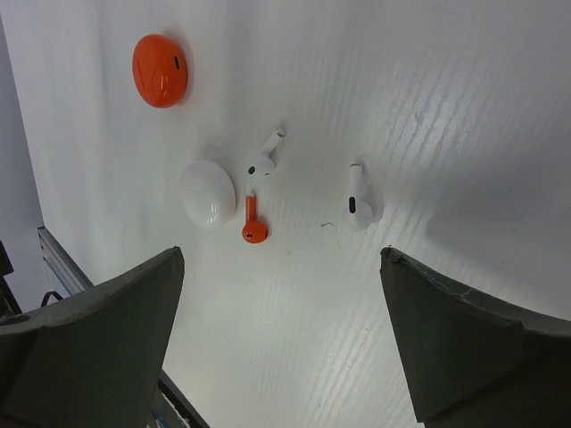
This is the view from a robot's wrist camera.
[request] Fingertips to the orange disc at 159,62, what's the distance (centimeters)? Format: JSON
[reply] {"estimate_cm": 16.6}
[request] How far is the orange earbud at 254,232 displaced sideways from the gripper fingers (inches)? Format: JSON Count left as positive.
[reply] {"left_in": 0.7}
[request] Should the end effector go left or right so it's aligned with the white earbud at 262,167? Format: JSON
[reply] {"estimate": "left"}
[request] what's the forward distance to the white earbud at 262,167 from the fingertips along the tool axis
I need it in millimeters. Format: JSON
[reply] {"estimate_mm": 67}
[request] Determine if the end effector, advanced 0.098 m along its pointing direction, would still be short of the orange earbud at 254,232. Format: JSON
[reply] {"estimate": false}
